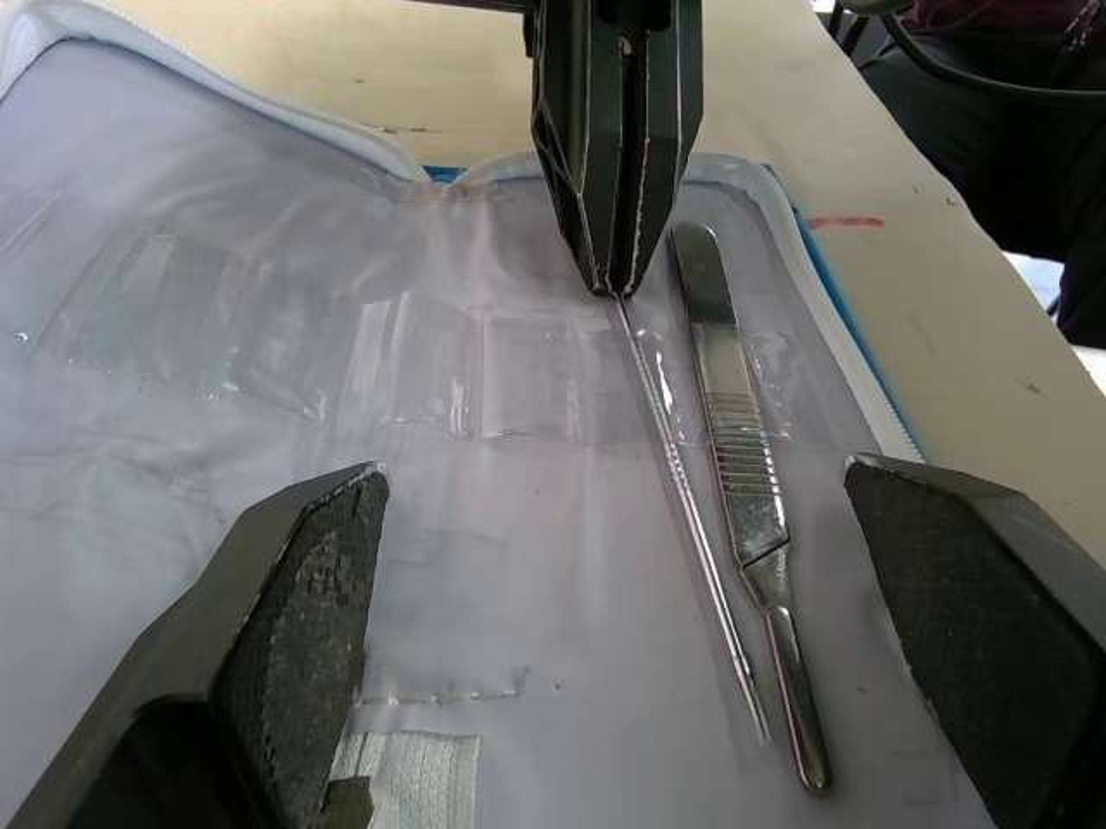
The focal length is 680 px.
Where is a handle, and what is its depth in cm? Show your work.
Location: (807, 743)
Edge pixels: (774, 607), (819, 789)
Apparent span = sqrt((819 - 774)^2 + (789 - 607)^2) = 187 px
Physical span: about 2.2 cm
Distance = focal length * physical span / apparent span = 680 * 2.2 / 187 = 8.0 cm
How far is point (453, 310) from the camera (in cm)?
12.5
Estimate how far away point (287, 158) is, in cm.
14.7
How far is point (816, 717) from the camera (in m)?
0.08
